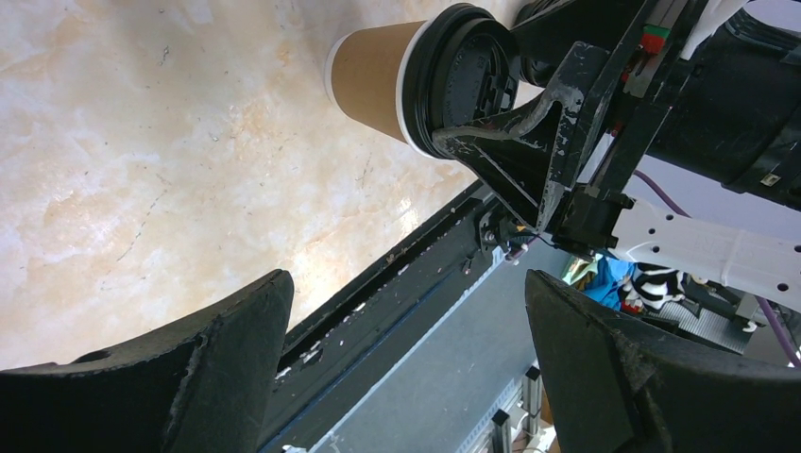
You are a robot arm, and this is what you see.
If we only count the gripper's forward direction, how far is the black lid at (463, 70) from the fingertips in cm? For the fingertips to be even with the black lid at (463, 70), the arm must advance 13 cm.
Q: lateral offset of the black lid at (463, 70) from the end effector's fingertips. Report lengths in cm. The left-right offset of the black lid at (463, 70) with respect to the end effector is 3 cm right.
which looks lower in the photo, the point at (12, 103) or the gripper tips The gripper tips are lower in the photo.
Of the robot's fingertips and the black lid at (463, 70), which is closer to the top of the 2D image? The black lid at (463, 70) is closer to the top edge than the robot's fingertips.
